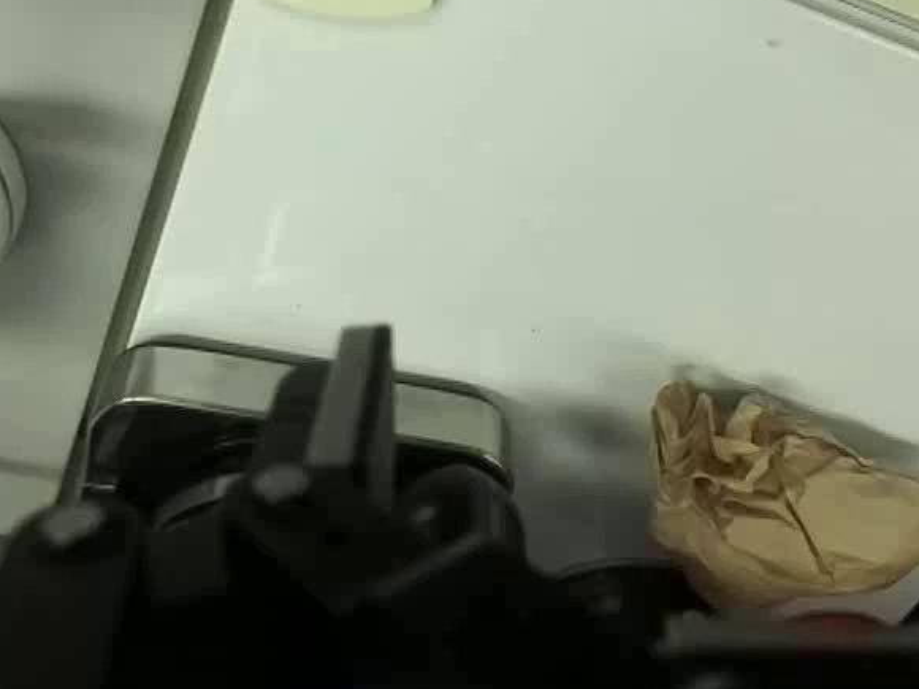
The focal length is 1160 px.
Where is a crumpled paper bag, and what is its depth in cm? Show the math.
Pixel: (810, 510)
Endpoints: (650, 446), (900, 580)
Size in pixels = √((900 - 650)² + (580 - 446)²) = 284 px
Physical size ≈ 13.6 cm
Distance = focal length · physical size / size in pixels = 1160 · 13.6 / 284 = 55.5 cm
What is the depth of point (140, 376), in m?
0.571
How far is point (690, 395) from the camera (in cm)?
56.8
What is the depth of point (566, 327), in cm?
57.1
